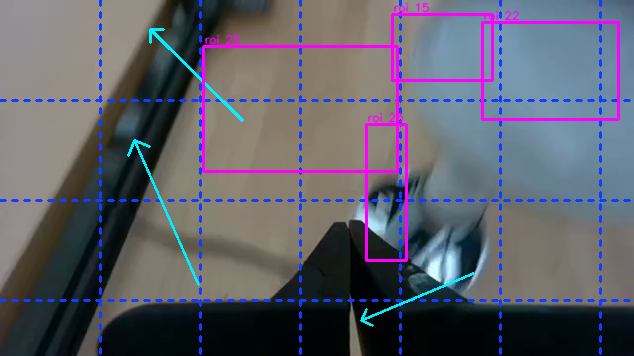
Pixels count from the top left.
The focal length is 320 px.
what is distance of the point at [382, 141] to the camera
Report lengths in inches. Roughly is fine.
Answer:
11 inches
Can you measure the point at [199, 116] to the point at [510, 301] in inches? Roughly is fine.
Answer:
11 inches
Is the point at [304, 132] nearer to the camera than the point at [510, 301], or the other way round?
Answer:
the point at [510, 301]
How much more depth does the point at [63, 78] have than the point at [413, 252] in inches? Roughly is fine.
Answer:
4 inches
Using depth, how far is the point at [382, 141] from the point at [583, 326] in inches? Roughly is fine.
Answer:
10 inches
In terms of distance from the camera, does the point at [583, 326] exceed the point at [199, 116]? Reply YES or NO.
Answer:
NO
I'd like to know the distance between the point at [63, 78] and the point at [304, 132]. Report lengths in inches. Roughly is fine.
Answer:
10 inches
